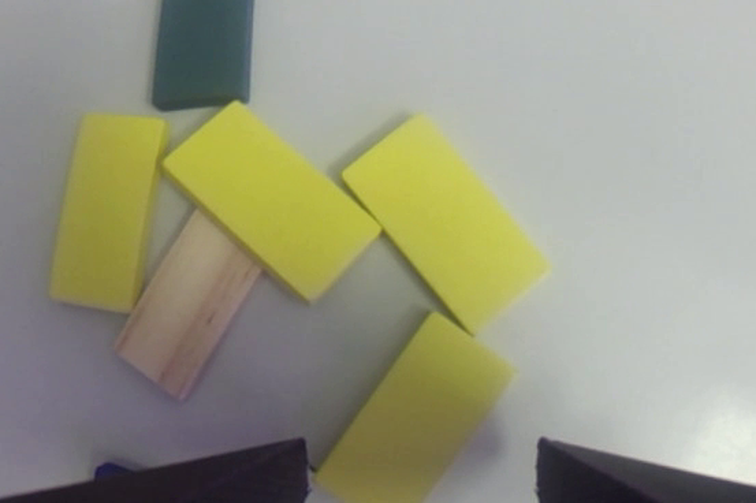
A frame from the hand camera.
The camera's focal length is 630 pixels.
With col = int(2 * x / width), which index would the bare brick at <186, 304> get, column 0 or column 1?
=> Column 0.
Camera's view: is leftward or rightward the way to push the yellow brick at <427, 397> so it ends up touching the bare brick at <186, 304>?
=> Leftward.
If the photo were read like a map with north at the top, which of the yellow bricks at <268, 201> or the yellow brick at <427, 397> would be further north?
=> The yellow bricks.
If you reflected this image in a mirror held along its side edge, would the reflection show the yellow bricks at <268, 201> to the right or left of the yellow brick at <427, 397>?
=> Right.
